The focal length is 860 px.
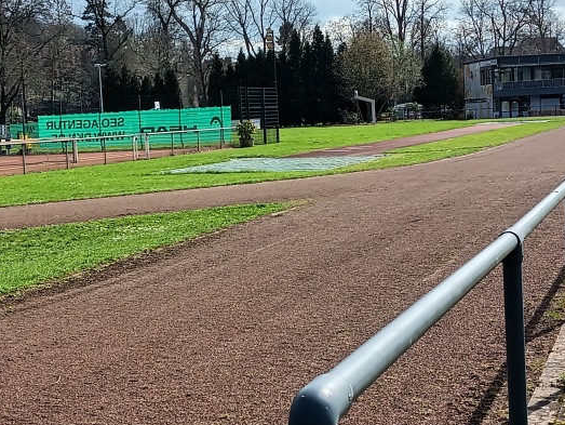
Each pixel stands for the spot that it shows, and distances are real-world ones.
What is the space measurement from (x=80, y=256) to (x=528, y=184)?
837 centimetres

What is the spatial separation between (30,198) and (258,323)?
43.2ft

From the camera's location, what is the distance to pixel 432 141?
3767cm

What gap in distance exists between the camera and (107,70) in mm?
70499

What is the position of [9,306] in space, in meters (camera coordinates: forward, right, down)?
(7.54, -2.38, 0.82)

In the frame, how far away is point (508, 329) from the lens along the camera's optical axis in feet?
9.48

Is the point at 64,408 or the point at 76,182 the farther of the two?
the point at 76,182

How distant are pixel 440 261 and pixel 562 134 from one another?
29338 millimetres

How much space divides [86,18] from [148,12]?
5.94m

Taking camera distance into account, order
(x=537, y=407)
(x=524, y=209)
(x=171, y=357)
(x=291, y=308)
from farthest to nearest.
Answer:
1. (x=524, y=209)
2. (x=291, y=308)
3. (x=171, y=357)
4. (x=537, y=407)

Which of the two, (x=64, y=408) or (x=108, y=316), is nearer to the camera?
(x=64, y=408)

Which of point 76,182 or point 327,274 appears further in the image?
point 76,182

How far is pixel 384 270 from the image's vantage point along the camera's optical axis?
7976mm

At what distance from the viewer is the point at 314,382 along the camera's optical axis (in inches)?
57.0

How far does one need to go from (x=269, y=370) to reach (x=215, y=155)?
2780cm

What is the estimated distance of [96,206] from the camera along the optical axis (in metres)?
15.9

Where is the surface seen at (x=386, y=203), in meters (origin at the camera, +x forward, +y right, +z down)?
(13.22, 1.59, -0.13)

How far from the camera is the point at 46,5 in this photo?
2539 inches

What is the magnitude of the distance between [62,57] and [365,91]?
2633 cm

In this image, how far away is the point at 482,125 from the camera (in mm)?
56974

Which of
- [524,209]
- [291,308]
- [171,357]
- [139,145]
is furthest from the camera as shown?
[139,145]

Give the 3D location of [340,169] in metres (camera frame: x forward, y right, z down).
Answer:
(22.24, 1.51, -1.11)

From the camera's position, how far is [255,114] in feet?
146
